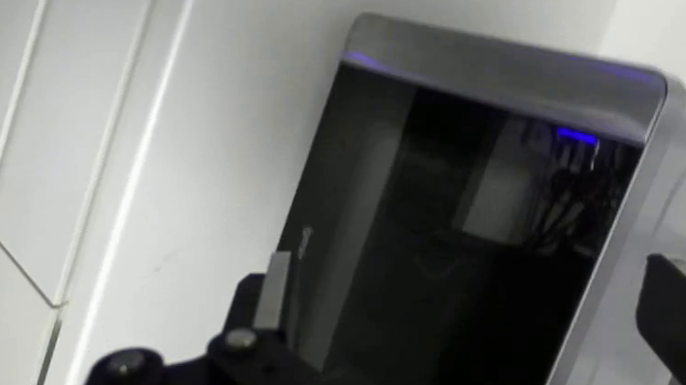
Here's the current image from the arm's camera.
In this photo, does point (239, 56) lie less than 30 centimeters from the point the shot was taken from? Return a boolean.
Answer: False
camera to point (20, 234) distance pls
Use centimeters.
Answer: ~58.6 centimeters.
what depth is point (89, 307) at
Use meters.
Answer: ~0.470 meters.
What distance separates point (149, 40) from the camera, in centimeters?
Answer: ~48.1 centimeters.
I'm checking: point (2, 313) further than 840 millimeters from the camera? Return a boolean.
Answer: False
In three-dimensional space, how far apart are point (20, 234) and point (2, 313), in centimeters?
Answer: ~6.9 centimeters.
